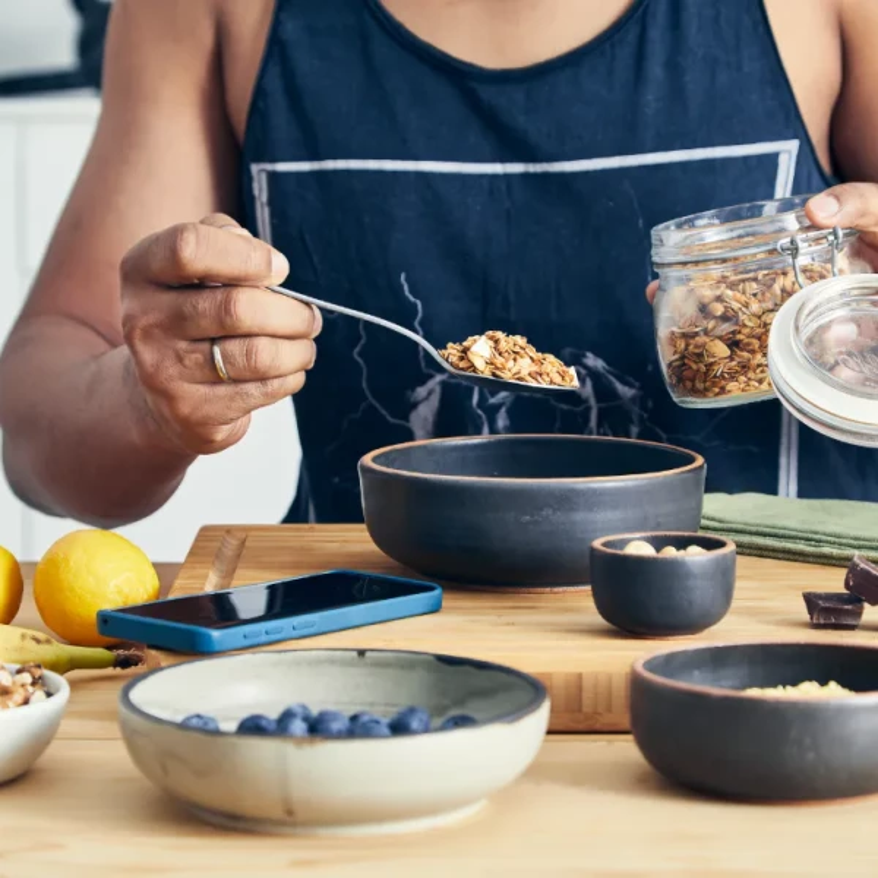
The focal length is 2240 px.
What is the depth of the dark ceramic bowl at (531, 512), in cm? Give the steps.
Edges: (361, 505), (702, 505)
True size ≈ 19.6 cm
Size in the image = 702 − 361 = 341 px
Depth = focal length × true size / size in the image = 2240 × 19.6 / 341 = 128.8 cm
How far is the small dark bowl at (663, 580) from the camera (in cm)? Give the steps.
Edges: (590, 581), (735, 581)
True size ≈ 7.6 cm
Size in the image = 735 − 590 = 145 px
Depth = focal length × true size / size in the image = 2240 × 7.6 / 145 = 117.4 cm
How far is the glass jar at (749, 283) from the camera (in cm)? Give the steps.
Edges: (652, 267), (870, 268)
True size ≈ 14.1 cm
Size in the image = √((870 − 652)² + (268 − 267)²) = 218 px
Depth = focal length × true size / size in the image = 2240 × 14.1 / 218 = 144.9 cm
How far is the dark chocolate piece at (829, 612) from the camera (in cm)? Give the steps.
Edges: (805, 606), (864, 608)
True size ≈ 3.2 cm
Size in the image = √((864 − 805)² + (608 − 606)²) = 59 px
Depth = focal length × true size / size in the image = 2240 × 3.2 / 59 = 121.5 cm
